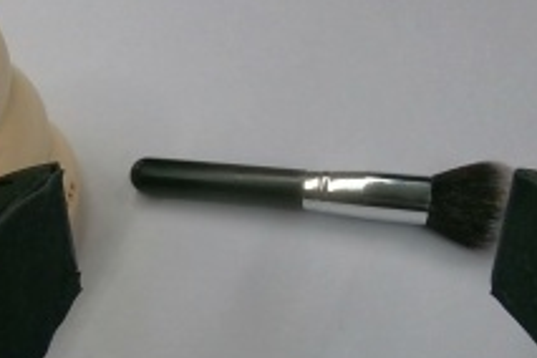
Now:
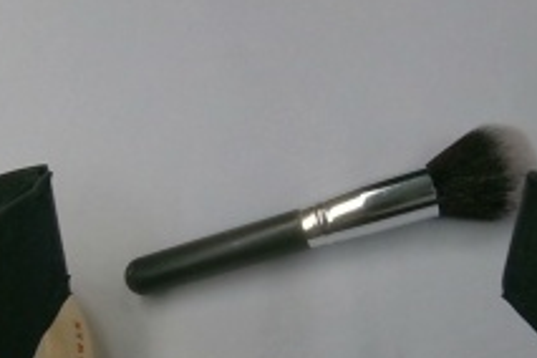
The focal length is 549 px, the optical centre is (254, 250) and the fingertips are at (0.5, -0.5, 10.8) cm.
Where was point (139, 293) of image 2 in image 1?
[138, 188]
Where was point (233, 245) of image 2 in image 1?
[236, 178]
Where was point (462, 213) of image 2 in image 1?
[446, 229]
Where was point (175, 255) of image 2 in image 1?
[181, 166]
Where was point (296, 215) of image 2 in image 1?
[301, 173]
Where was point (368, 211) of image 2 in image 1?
[365, 195]
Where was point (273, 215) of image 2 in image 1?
[280, 166]
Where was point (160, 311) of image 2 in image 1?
[147, 210]
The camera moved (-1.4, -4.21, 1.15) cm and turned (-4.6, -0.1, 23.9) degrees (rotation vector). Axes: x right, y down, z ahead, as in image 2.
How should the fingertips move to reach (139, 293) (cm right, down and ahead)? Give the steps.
In image 1: (138, 188)
Lens distortion: small
With the camera's turn undone = (138, 188) rotated by (4.6, 0.1, -23.9) degrees = (114, 197)
Disparity in y = 197 - 293 = -96 px
Pixels from centre = 197 - 250 = -53 px
Depth = (focal length * move down - pixels from centre * move ahead) / disparity = (549 * (-4.21) - (-53) * 1.15) / (-96) = (-2311.29 - (-60.95)) / (-96) = -2250.34 / (-96) = 23.4 cm
Right of the camera = (x - centre x) * depth / focal length = (139 - 254) * 23.4 / 549 = -4.9 cm
Down from the camera = (y - centre y) * depth / focal length = (293 - 250) * 23.4 / 549 = 1.8 cm
Offset = (right, down, depth) - fingertips = (-4.9, 1.8, 23.4) - (0.5, -0.5, 10.8) = (-5.4, 2.3, 12.6) cm
Between the fingers? no
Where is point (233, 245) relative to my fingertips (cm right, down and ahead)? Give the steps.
In image 1: (236, 178)
Lens distortion: small
With the camera's turn undone = (236, 178) rotated by (4.6, 0.1, -23.9) degrees = (200, 147)
Disparity in y = 147 - 245 = -98 px
Pixels from centre = 147 - 250 = -103 px
Depth = (focal length * move down - pixels from centre * move ahead) / disparity = (549 * (-4.21) - (-103) * 1.15) / (-98) = (-2311.29 - (-118.45)) / (-98) = -2192.84 / (-98) = 22.4 cm
Right of the camera = (x - centre x) * depth / focal length = (233 - 254) * 22.4 / 549 = -0.9 cm
Down from the camera = (y - centre y) * depth / focal length = (245 - 250) * 22.4 / 549 = -0.2 cm
Offset = (right, down, depth) - fingertips = (-0.9, -0.2, 22.4) - (0.5, -0.5, 10.8) = (-1.4, 0.3, 11.6) cm
Between the fingers? no
